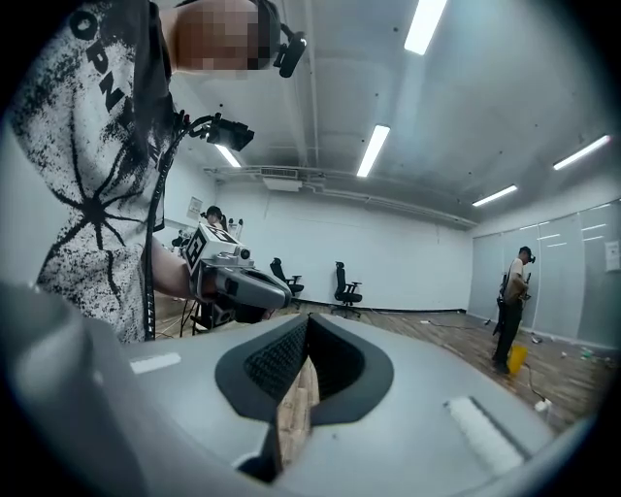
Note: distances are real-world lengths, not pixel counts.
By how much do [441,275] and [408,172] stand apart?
3.08 m

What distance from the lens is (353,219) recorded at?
3764 millimetres

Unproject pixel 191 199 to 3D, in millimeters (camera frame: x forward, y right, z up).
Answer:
(3142, -3087, 1111)

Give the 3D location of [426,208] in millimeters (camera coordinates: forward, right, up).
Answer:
(3129, 2960, 864)

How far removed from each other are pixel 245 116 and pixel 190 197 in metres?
2.43

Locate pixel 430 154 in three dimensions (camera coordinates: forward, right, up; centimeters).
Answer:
(246.1, 269.6, 196.2)

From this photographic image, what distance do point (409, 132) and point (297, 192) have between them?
3.02 metres

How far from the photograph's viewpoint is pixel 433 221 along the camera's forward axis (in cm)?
361.9

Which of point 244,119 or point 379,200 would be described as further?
point 379,200

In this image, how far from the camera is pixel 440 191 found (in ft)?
8.85

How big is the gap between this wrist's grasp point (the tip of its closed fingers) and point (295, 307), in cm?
334.7

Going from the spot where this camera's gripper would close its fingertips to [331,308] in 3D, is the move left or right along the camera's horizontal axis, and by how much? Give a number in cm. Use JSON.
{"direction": "right", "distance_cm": 51.8}

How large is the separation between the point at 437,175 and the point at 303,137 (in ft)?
11.59

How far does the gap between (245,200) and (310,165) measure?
2.09m

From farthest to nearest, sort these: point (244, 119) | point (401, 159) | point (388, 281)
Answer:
point (388, 281)
point (401, 159)
point (244, 119)

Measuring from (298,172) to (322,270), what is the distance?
2466 mm

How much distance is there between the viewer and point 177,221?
2.83 metres

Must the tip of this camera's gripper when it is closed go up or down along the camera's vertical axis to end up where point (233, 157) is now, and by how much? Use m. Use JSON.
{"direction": "up", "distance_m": 1.733}

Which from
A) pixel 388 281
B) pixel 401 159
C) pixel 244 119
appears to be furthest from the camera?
pixel 388 281

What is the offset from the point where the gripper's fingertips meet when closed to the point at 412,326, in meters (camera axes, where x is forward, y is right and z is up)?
(2.320, 2.124, -1.693)

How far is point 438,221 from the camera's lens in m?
3.61

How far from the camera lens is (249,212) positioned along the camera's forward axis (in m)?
3.94

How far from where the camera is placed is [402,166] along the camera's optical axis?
3.10 m

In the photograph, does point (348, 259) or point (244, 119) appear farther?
point (348, 259)

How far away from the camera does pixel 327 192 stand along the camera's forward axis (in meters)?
3.46

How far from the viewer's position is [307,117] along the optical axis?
7.067 ft
